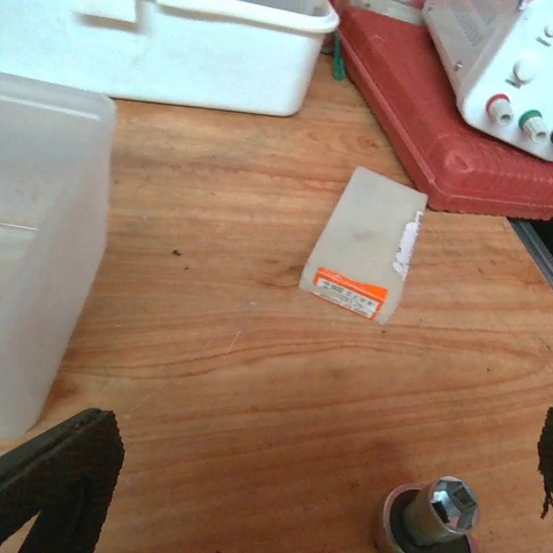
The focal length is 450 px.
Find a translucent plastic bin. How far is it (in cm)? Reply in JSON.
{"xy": [36, 138], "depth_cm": 17.2}
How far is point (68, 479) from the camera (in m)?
0.078
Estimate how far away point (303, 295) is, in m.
0.221
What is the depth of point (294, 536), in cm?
15.1
